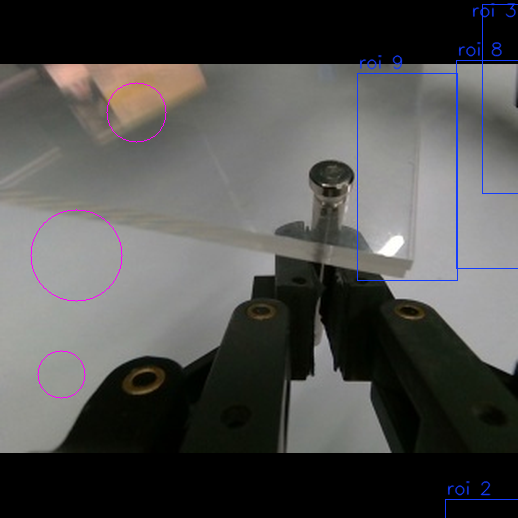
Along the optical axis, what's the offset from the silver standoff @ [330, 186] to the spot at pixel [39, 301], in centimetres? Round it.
It's 5 centimetres farther away.
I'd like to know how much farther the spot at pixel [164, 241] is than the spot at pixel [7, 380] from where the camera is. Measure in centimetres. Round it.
Estimated 4 centimetres.
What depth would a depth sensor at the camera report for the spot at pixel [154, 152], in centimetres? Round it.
The camera is 19 centimetres from the spot at pixel [154, 152].
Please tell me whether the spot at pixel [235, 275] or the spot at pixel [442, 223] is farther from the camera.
The spot at pixel [442, 223] sits farther back.
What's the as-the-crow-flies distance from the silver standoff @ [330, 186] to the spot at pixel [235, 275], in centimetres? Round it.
Estimated: 7 centimetres.
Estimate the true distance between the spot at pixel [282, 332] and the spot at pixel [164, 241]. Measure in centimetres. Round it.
It's about 11 centimetres.
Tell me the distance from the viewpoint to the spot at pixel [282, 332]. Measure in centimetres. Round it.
Roughly 7 centimetres.
